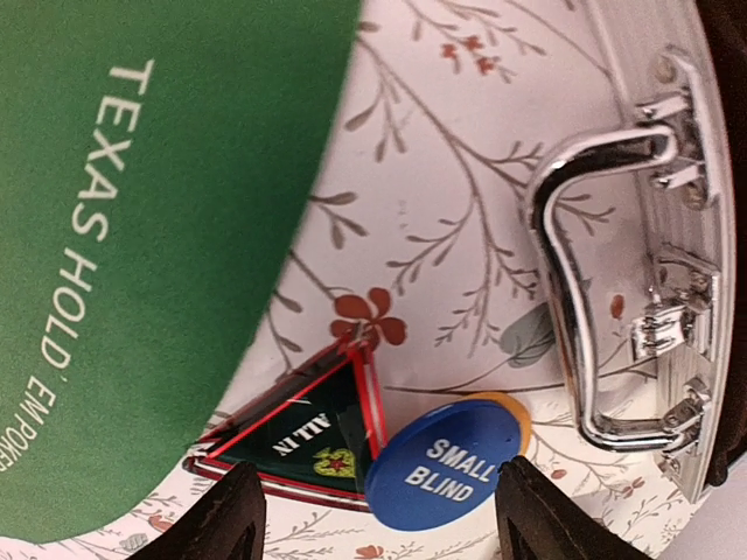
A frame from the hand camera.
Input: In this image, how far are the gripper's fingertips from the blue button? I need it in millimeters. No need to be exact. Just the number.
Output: 15
